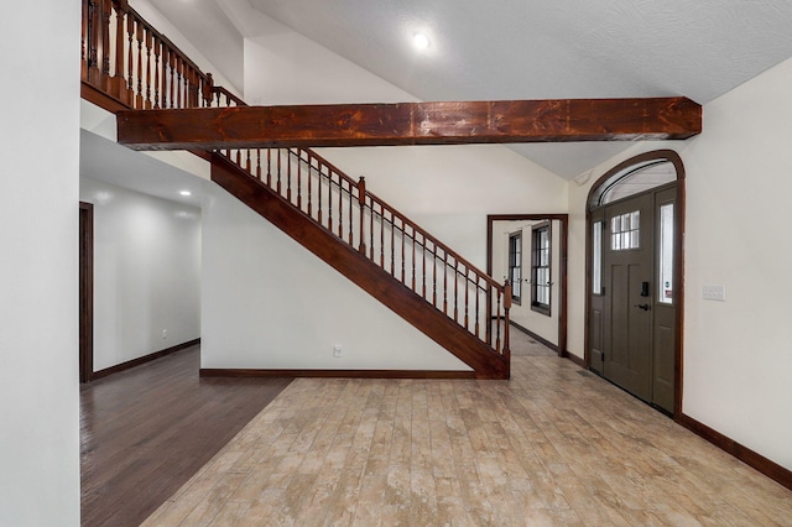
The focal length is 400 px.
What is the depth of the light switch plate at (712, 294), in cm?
305.3
